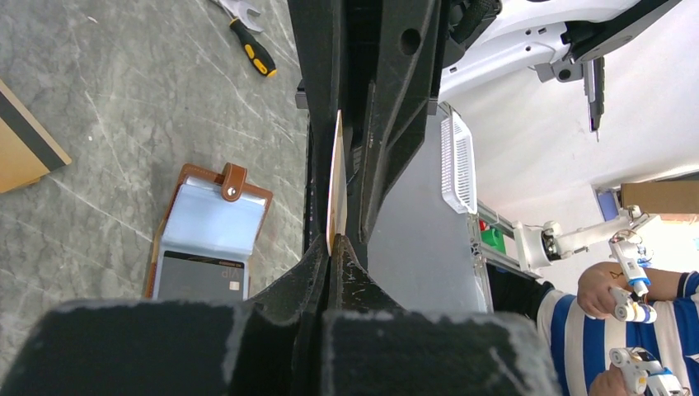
If the robot picked up the orange card at [25, 153] and carried it to the edge-on card at [335, 186], would that object end up farther from the camera or closer to it than where it started? closer
Say left or right: where is the orange card at [25, 153] relative to the gripper in the picture? left
Across the image, toward the edge-on card at [335, 186], which way does the orange card at [25, 153] need to go? Left or right? right
